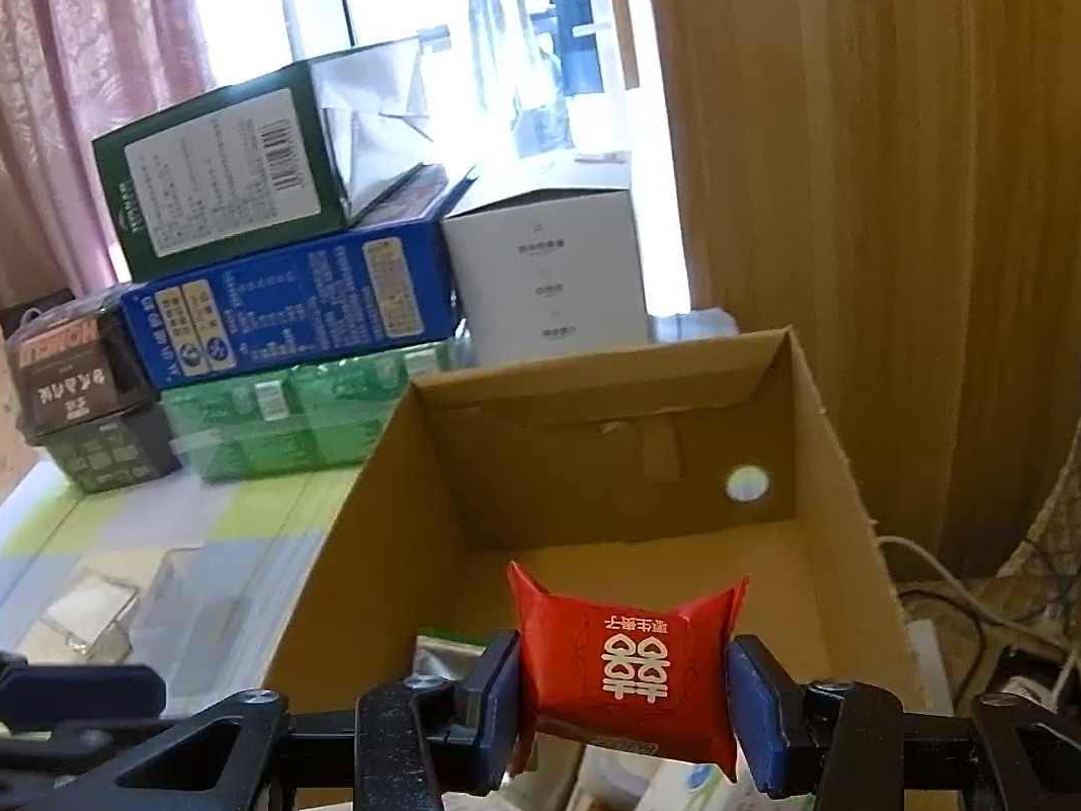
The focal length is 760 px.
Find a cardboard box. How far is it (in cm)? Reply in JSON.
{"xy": [541, 237], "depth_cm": 49.1}
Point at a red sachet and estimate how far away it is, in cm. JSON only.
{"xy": [614, 676], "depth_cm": 13.0}
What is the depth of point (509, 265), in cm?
50.3
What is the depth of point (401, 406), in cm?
38.0
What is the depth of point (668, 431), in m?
0.412
